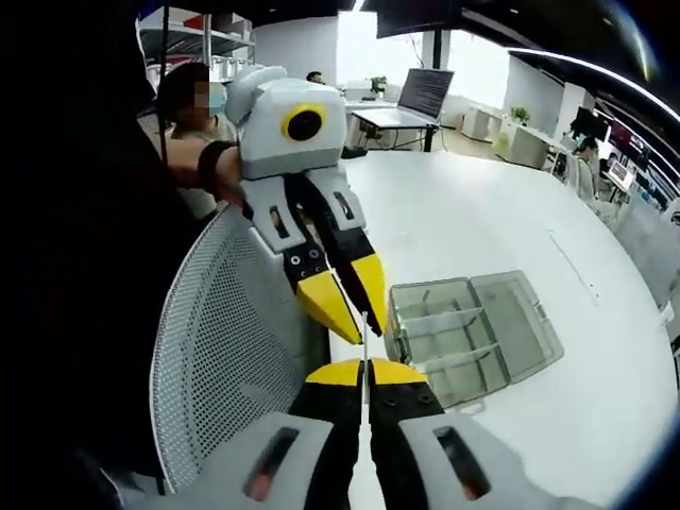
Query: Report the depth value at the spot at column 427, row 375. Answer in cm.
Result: 23.9
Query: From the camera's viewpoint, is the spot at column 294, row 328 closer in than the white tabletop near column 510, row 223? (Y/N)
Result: Y.
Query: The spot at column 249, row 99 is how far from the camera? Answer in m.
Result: 0.110
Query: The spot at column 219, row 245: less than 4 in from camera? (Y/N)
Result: N.
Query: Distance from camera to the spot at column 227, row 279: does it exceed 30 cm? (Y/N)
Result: N.
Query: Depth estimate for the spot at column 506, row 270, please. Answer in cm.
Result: 35.6
